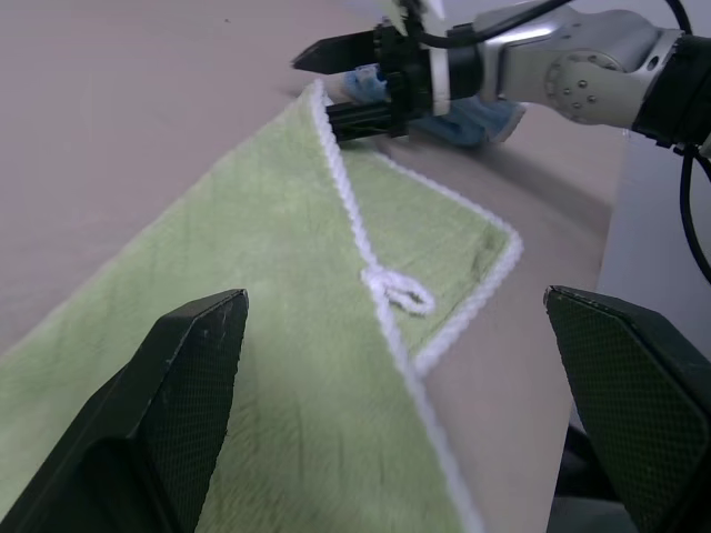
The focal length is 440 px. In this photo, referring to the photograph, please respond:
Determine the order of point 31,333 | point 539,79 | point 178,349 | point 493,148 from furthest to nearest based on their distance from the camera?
point 493,148 → point 539,79 → point 31,333 → point 178,349

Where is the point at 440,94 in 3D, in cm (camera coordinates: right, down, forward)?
(5.8, -11.9, 29.8)

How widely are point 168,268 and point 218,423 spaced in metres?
0.125

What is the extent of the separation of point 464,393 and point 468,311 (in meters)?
0.053

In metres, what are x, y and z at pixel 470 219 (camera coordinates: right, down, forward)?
(0.079, -0.034, 0.303)

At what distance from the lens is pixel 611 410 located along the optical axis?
76 mm

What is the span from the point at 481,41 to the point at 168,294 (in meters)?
0.247

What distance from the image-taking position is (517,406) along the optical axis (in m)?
0.192

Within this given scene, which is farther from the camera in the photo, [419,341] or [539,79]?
[539,79]

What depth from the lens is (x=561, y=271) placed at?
289 mm

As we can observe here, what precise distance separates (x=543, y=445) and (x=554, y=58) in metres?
0.229

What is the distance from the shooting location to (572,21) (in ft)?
0.895

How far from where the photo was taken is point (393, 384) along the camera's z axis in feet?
0.590

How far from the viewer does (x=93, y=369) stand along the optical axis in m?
0.145

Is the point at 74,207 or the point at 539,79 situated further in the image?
the point at 539,79

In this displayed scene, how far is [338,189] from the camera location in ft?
0.916

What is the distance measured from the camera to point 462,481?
0.157 m

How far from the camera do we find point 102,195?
0.721ft

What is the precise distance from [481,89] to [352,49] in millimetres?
102

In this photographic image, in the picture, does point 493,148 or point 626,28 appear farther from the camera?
point 493,148

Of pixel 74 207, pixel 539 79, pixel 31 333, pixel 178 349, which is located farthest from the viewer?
pixel 539 79

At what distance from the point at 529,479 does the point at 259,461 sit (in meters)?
0.103

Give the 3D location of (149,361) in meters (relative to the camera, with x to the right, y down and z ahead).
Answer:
(-0.031, 0.014, 0.066)
